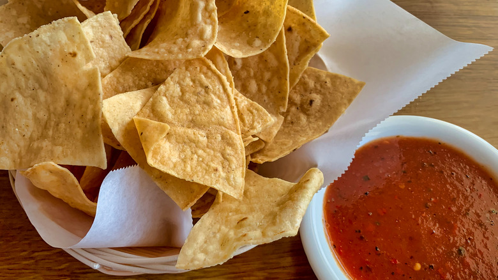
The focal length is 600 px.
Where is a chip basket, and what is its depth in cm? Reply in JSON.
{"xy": [128, 256], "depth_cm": 36.8}
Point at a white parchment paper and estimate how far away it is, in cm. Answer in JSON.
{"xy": [112, 217], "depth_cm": 35.1}
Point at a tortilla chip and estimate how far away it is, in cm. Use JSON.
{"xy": [249, 219], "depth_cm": 36.5}
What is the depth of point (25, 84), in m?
0.36
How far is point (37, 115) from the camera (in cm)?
36.4
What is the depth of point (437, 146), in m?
0.46
